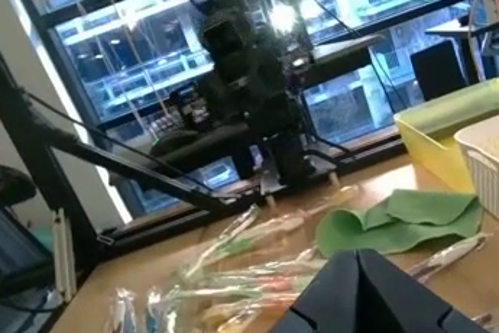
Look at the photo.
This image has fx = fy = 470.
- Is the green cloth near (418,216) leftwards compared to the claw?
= no
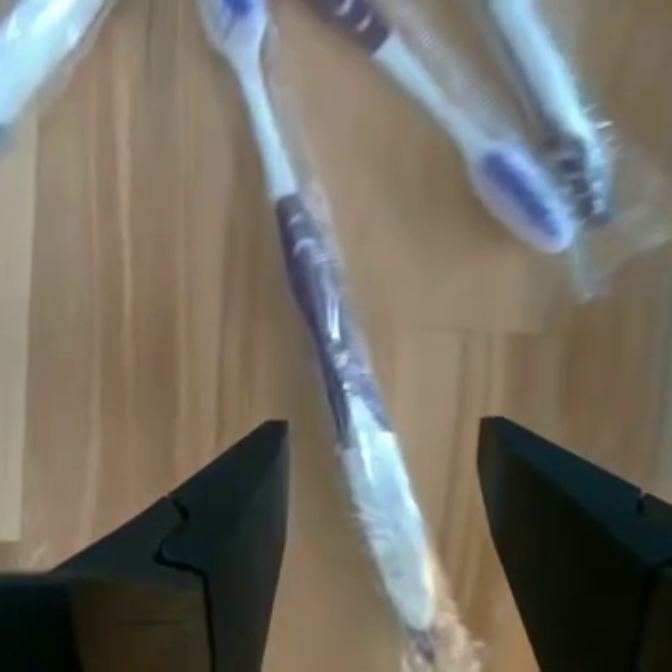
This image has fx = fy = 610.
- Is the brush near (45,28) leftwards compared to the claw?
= yes
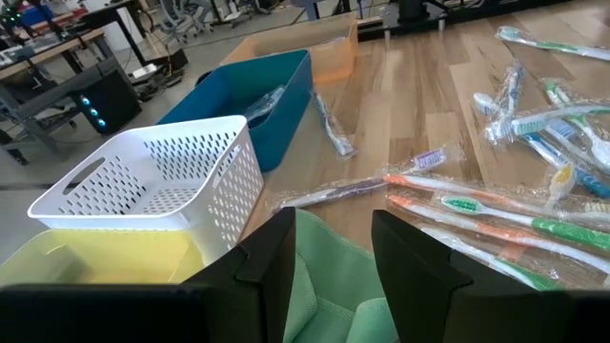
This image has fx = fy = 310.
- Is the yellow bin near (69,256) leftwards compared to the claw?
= yes
